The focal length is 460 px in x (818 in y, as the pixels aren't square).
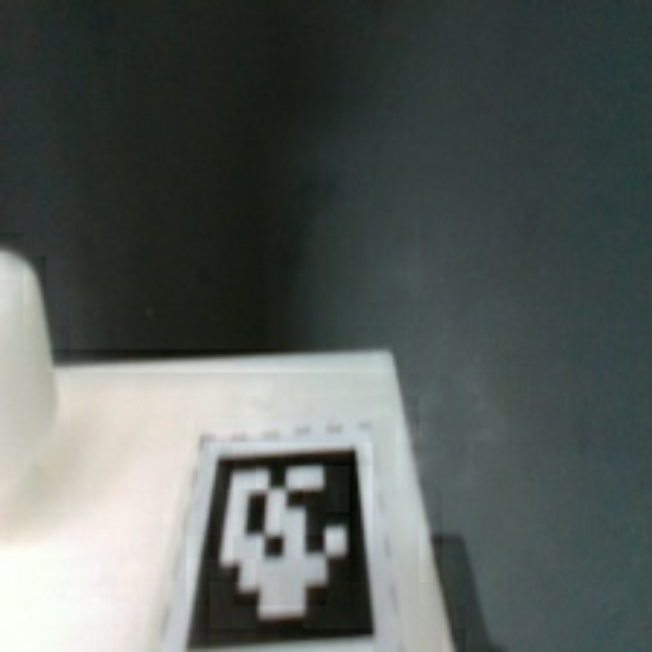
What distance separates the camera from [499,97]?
0.124 metres

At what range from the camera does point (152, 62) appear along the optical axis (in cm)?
11.7

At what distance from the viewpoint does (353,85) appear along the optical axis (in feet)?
0.397

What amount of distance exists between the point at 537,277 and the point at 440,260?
0.030m

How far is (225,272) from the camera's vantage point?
131 millimetres

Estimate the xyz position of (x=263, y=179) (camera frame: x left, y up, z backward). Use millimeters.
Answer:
(18, 22, -125)

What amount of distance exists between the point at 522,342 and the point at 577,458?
0.035 metres

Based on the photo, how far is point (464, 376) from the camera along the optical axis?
14.5 cm

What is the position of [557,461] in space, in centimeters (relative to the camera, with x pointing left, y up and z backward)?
(-7.6, -2.7, -15.5)

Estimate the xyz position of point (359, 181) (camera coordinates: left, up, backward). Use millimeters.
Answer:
(-8, 22, -127)

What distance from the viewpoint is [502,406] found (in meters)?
0.148

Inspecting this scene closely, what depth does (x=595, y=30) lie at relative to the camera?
0.122 m

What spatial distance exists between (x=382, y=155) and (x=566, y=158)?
0.171 feet

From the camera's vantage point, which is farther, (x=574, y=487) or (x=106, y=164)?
(x=574, y=487)

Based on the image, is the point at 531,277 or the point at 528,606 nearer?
the point at 531,277

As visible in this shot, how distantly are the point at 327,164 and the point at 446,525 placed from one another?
0.271 ft

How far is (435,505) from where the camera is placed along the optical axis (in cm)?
15.6

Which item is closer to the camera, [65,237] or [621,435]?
[65,237]

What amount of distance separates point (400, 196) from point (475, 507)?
6.9cm

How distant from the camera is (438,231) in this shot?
13.2cm

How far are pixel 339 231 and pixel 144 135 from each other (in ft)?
0.176
